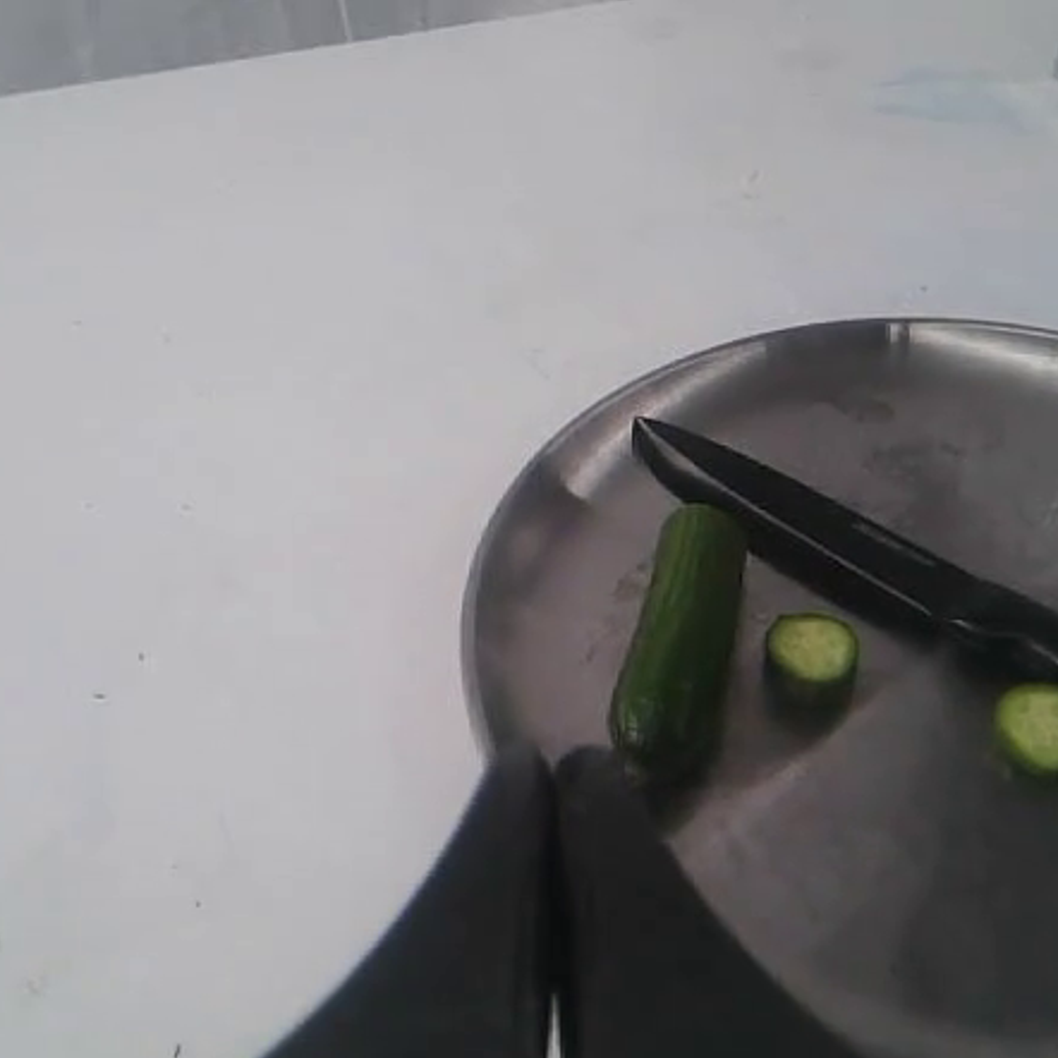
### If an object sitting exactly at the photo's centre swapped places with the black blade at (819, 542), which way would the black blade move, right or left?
left

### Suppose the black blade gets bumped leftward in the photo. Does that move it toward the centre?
yes

